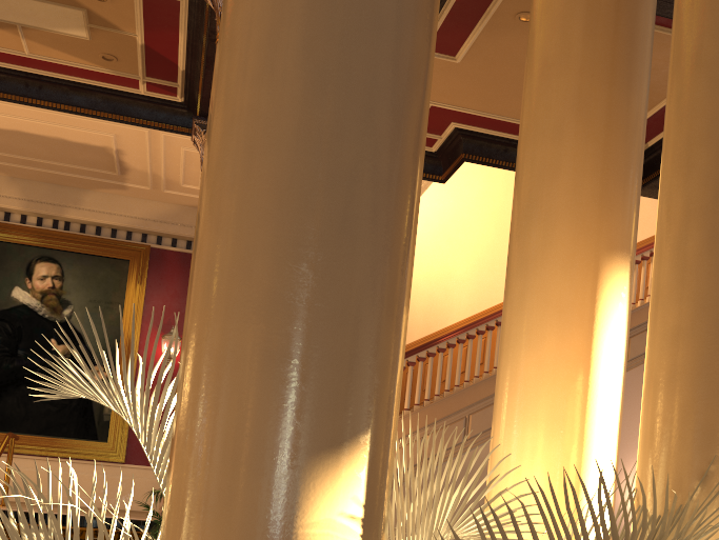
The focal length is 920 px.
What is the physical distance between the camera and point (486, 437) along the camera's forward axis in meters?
11.9

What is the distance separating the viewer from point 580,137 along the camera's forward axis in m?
2.46

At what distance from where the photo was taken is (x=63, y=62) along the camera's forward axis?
10317mm

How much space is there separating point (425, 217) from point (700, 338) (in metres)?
15.0

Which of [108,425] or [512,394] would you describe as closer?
[512,394]

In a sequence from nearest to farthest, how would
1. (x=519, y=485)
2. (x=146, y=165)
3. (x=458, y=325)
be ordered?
(x=519, y=485), (x=146, y=165), (x=458, y=325)

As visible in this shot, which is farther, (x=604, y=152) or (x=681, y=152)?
(x=604, y=152)

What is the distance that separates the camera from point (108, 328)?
579 inches

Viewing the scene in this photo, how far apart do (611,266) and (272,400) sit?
1.34 metres

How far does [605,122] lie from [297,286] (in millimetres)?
1396

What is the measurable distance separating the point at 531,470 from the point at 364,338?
3.50ft

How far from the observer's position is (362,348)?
4.47ft

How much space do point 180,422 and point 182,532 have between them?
167 millimetres

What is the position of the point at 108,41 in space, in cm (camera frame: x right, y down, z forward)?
(-245, -216, 979)

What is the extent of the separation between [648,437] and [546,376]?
28.0 inches

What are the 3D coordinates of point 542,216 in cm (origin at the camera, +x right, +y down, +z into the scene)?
(48, -14, 244)

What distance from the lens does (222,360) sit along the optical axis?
1.34m

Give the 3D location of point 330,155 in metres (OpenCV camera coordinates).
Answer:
(-0.04, -0.16, 1.40)

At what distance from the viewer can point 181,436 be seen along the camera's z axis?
1.37 m

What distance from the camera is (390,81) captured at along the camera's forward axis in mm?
1464

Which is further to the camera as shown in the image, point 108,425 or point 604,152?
point 108,425

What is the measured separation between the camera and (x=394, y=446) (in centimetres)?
143

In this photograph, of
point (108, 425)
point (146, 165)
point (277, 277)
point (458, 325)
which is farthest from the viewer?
point (458, 325)
